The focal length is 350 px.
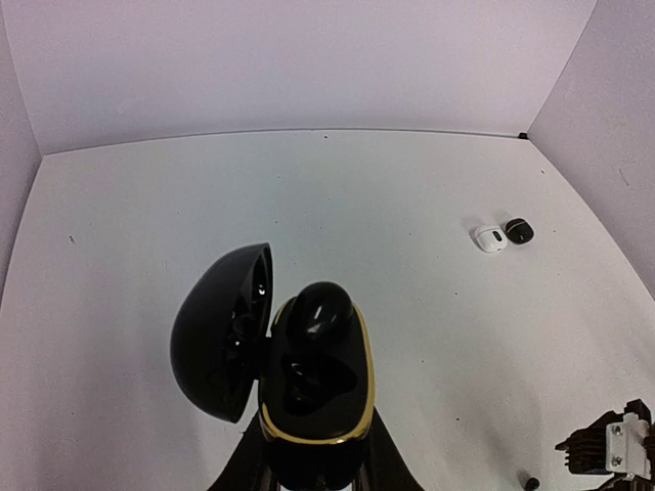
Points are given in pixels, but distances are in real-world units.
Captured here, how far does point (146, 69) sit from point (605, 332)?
0.834 metres

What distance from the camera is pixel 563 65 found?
0.664m

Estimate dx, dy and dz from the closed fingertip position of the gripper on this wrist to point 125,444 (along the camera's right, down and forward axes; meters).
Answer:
(-0.171, 0.130, 0.148)

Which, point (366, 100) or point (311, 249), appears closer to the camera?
point (311, 249)

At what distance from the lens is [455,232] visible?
0.498 metres

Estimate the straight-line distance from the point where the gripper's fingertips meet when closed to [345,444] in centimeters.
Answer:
3.3

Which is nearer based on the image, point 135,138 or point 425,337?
point 425,337

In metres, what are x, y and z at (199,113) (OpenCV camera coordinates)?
(-0.196, -0.208, 0.526)

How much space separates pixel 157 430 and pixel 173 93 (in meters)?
0.464

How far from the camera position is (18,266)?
0.319 m

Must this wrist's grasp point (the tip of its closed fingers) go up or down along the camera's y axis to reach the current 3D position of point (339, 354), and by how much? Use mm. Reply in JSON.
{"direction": "up", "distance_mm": 26}

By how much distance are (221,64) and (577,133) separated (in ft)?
2.746

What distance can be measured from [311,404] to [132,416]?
28.4 cm

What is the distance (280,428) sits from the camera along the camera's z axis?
0.064 meters

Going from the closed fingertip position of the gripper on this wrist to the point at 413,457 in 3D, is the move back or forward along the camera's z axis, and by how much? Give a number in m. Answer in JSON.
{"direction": "forward", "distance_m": 0.189}

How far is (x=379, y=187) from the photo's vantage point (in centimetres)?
52.8

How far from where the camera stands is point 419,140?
65.4 cm

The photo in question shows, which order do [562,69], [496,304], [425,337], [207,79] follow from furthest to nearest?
[562,69] → [207,79] → [496,304] → [425,337]

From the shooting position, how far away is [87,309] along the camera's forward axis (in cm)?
31.3

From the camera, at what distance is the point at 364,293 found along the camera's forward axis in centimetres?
39.8

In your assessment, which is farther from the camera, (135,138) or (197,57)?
(135,138)

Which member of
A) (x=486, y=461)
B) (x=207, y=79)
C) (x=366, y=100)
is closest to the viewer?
(x=486, y=461)

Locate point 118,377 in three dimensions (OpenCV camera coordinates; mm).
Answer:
(-191, 133, 278)

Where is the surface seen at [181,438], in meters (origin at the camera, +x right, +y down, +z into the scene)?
(-0.121, 0.176, 0.258)

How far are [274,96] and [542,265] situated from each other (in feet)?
1.736

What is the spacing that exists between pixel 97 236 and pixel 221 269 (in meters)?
0.381

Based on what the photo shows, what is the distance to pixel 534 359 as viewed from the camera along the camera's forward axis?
1.233 feet
